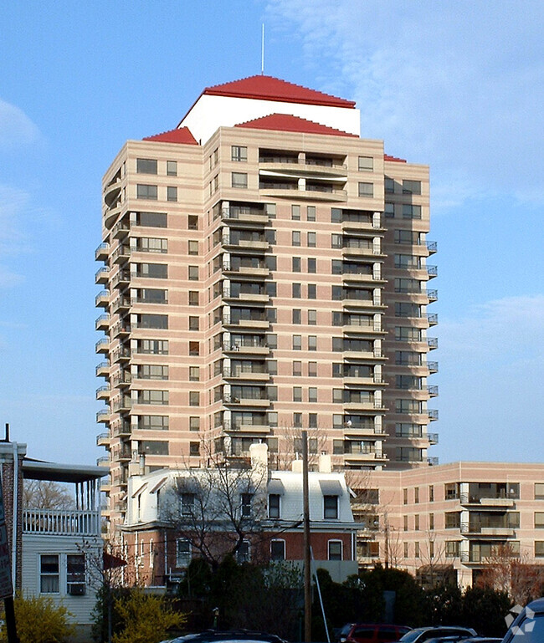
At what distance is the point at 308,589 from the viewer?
4147 cm

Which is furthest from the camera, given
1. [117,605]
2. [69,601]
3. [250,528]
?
[250,528]

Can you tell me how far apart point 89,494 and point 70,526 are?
1689 millimetres

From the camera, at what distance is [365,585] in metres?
52.8

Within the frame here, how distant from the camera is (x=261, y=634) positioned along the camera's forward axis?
2330cm

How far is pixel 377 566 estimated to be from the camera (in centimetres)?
5416

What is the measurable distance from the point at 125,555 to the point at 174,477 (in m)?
6.55

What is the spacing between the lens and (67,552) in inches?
1804

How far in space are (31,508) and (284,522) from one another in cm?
3550

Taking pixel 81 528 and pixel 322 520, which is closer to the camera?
pixel 81 528

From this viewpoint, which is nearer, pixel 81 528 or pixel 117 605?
pixel 117 605

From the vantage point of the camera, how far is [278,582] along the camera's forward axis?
1774 inches

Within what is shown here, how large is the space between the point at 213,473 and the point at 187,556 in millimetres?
6060

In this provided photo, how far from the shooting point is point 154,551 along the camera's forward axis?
249 feet

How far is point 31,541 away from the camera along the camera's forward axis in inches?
1784

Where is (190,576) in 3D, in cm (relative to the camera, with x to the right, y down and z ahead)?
(-378, 1183, 5441)

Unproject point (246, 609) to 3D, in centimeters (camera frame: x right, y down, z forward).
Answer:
(-92, 1036, 4216)

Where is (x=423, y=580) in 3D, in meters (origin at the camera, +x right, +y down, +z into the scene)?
(9.54, 16.29, 73.75)

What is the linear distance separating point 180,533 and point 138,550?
30.3 ft

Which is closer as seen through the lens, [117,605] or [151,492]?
[117,605]

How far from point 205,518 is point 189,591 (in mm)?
21414

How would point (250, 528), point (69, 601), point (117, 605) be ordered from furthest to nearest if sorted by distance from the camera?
point (250, 528) > point (69, 601) > point (117, 605)

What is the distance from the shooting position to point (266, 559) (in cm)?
6944
